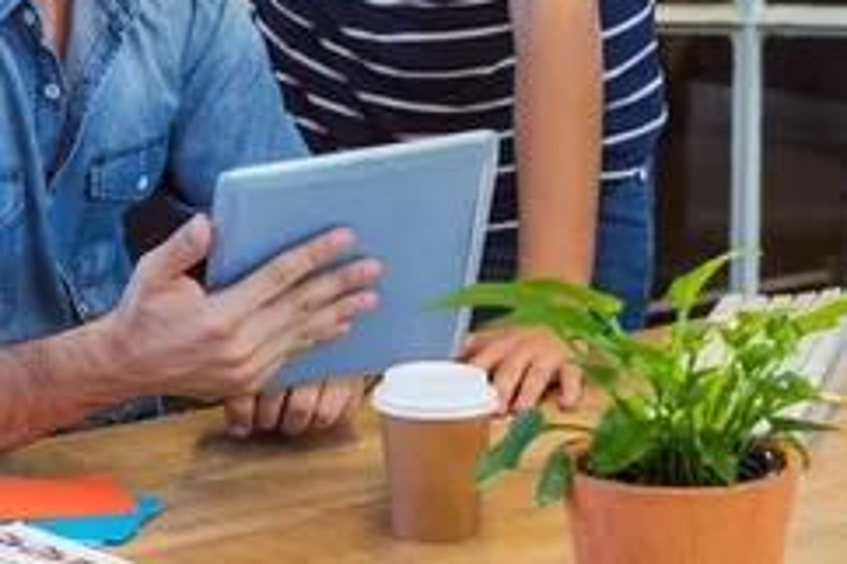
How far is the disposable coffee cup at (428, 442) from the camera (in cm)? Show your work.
Opposite edges: (435, 361), (435, 544)
Physical size: about 10.9 cm
Size in pixels = 544 - 361 = 183 px
Focal length: about 4720 px
Depth = focal length * physical size / size in pixels = 4720 * 10.9 / 183 = 281.1 cm
